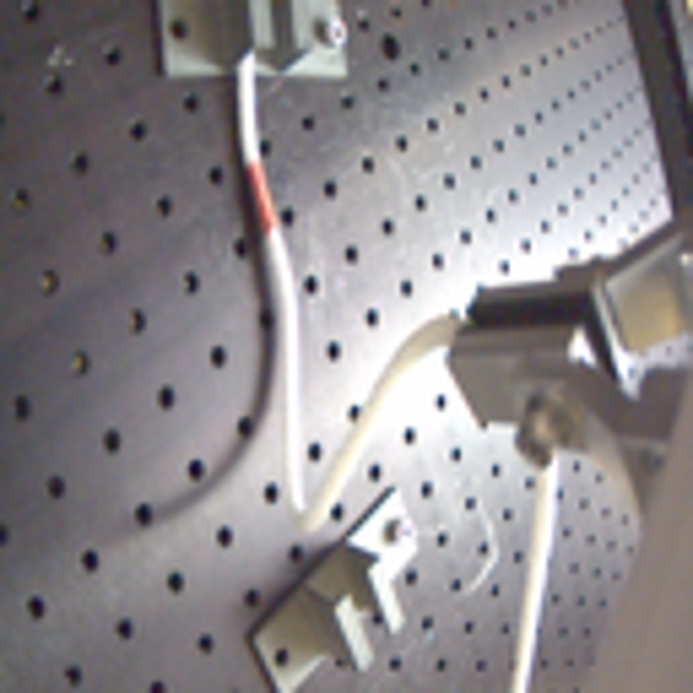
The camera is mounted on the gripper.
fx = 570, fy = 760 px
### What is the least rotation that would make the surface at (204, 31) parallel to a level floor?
Approximately 1 degree

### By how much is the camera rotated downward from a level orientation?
Approximately 55 degrees

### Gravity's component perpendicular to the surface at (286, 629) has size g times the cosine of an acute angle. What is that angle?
Approximately 1 degree

